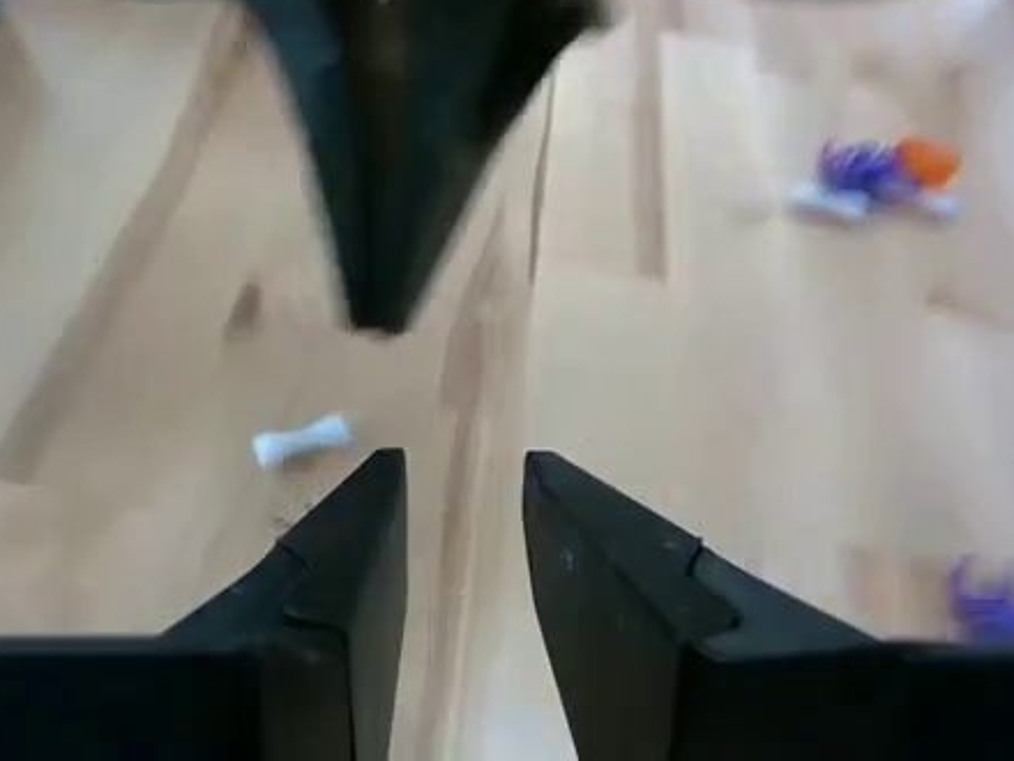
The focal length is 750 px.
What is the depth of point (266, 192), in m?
0.25
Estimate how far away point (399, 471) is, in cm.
9.7
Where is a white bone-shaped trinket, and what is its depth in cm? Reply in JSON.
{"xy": [303, 439], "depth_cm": 19.8}
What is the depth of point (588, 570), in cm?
7.9
